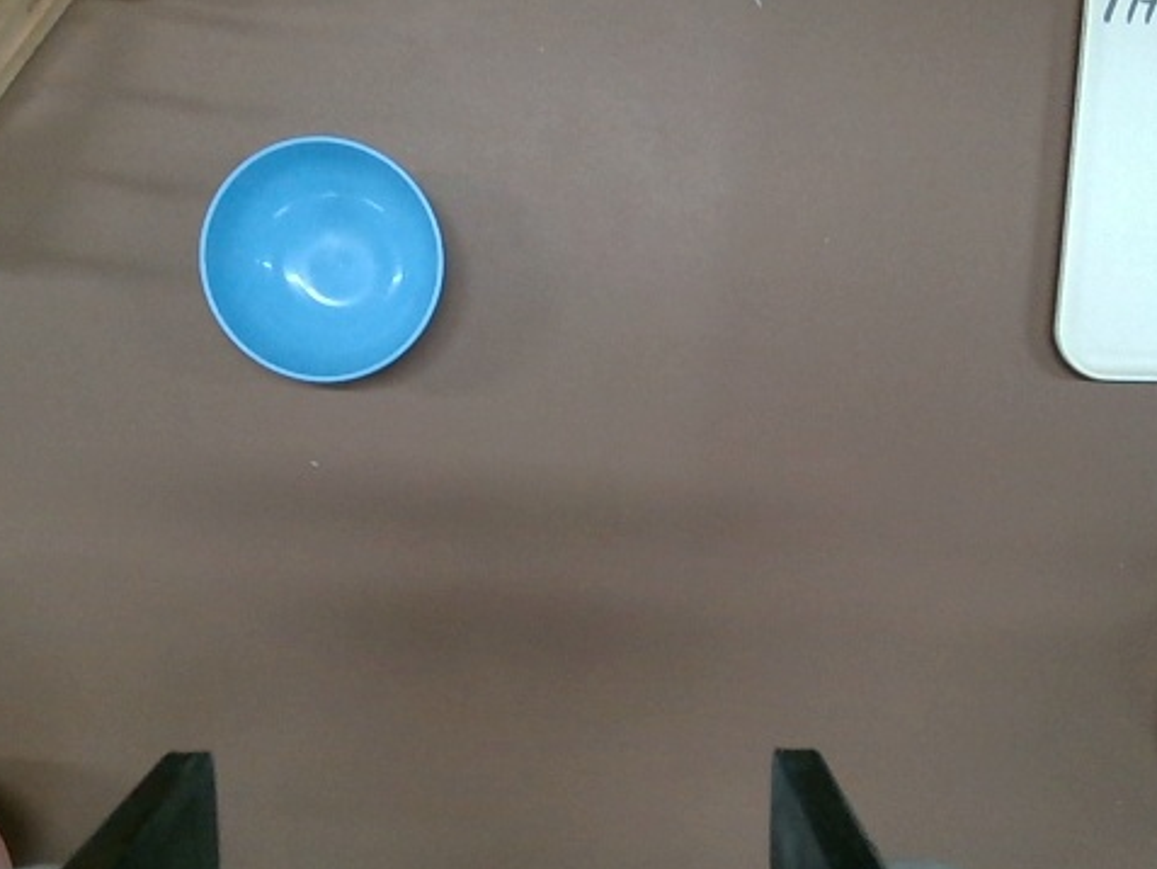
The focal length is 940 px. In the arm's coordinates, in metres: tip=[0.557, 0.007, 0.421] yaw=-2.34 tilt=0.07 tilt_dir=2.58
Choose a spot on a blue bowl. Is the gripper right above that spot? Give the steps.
Blue bowl: at (318, 251)
Going straight down, the gripper lands at: (530, 409)
Error right in the image ≈ -0.122 m
Error up in the image ≈ 0.099 m
Image right, in the arm's axes = (cos(yaw), sin(yaw)) = (cos(-2.34), sin(-2.34)) = (-0.696, -0.718)
Image up, in the arm's axes = (-sin(yaw), cos(yaw)) = (0.718, -0.696)
Move = error right × image right + error up × image up = -0.122 × (-0.696, -0.718) + 0.099 × (0.718, -0.696) = (0.156, 0.019) m
Goal = tip + move = (0.557, 0.007) + (0.156, 0.019) = (0.713, 0.026) m
Length of the move = √(0.156² + 0.019²) = 0.157 m
Lined up (within 0.02 m)? 0.157 ≥ 0.02, so no
